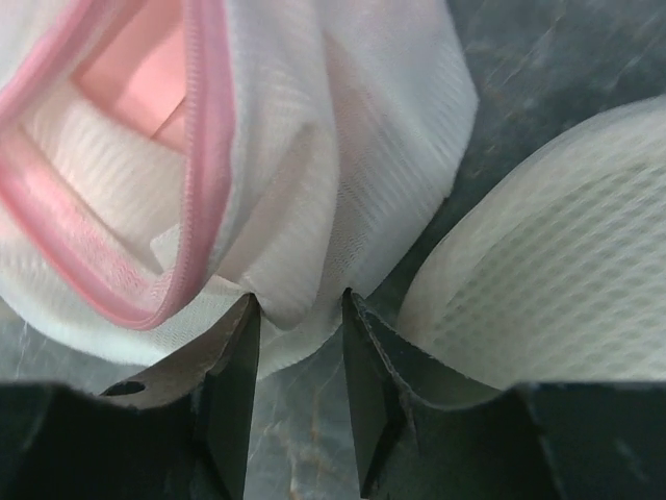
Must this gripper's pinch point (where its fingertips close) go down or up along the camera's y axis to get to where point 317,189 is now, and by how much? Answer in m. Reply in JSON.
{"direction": "up", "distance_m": 0.034}

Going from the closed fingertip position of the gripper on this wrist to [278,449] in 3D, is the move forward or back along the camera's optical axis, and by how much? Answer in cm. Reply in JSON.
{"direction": "forward", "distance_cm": 2.2}

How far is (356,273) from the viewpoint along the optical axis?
0.155 m

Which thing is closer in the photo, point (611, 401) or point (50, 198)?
point (611, 401)

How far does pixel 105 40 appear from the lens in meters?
0.144

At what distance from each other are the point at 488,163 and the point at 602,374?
0.250 ft

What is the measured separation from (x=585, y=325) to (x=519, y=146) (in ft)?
0.223

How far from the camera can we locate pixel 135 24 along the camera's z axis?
14.5 cm

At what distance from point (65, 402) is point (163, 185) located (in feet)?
0.389

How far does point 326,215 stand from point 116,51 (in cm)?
9.1

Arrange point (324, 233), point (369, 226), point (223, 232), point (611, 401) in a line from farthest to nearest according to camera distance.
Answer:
1. point (369, 226)
2. point (324, 233)
3. point (223, 232)
4. point (611, 401)

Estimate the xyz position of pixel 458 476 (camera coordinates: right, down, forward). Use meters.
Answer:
(0.013, 0.024, 0.049)

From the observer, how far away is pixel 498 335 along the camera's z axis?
130mm

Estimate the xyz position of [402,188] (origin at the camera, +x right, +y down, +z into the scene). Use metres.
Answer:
(0.023, -0.020, 0.151)

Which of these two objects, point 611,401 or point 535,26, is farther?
point 535,26

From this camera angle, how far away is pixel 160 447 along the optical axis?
1.95 inches

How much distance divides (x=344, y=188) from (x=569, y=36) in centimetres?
9.2

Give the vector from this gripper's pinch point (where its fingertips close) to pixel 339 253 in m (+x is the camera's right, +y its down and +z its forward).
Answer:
(0.013, -0.016, 0.002)

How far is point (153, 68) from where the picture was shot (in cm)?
14.6

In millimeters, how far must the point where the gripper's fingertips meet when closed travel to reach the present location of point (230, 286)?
24

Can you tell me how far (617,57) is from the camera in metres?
0.157

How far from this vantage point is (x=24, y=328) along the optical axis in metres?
0.161

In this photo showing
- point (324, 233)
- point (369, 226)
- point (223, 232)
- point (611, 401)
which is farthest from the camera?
point (369, 226)

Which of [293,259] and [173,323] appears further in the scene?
[173,323]

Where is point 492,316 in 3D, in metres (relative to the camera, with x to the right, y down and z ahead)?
(0.045, 0.019, 0.131)

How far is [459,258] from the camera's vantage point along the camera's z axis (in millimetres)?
133

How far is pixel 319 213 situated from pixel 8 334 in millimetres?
129
